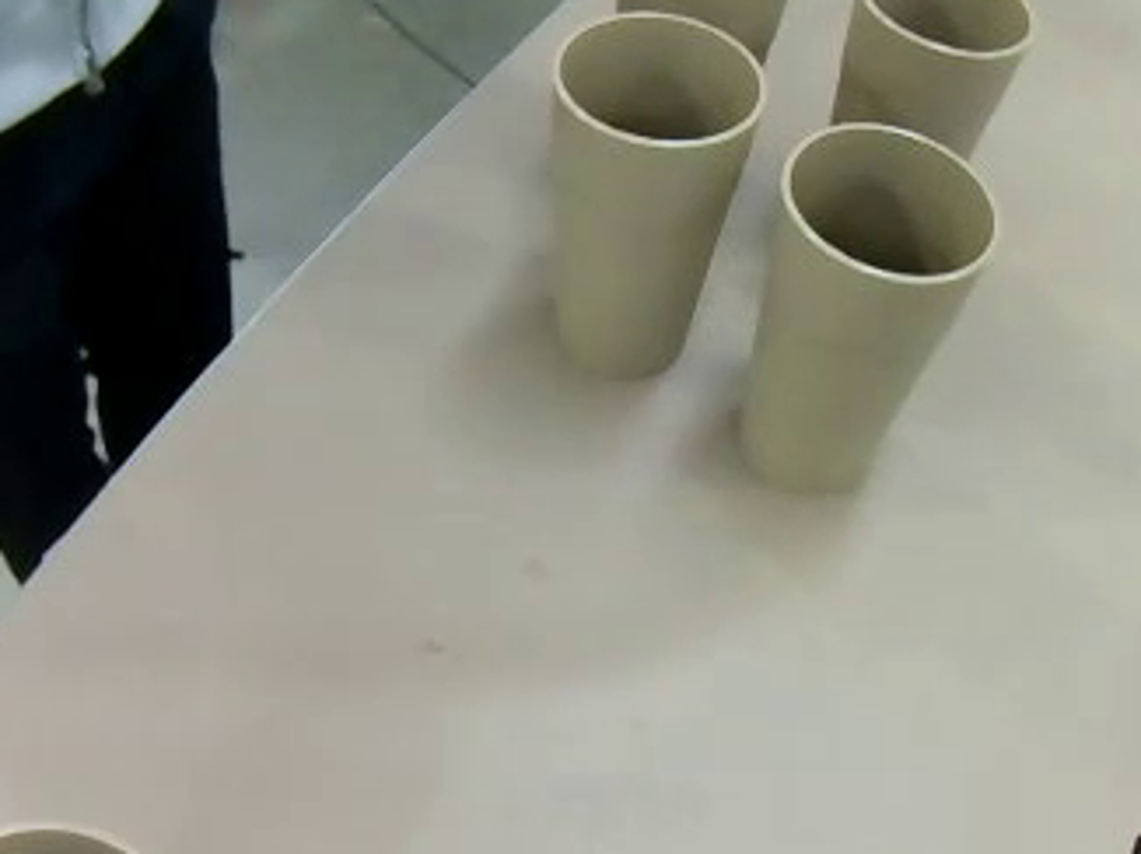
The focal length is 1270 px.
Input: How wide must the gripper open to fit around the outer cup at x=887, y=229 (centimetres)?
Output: 7.5 centimetres
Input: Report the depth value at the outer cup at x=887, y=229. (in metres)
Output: 0.534 metres
